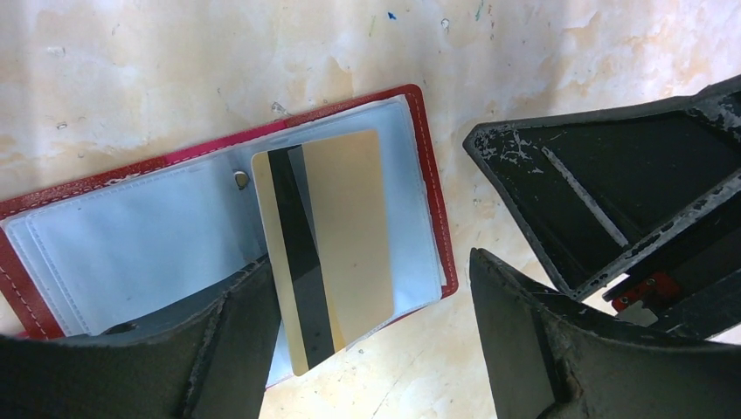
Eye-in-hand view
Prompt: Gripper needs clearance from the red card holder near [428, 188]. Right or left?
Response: left

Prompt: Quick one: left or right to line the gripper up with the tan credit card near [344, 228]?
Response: left

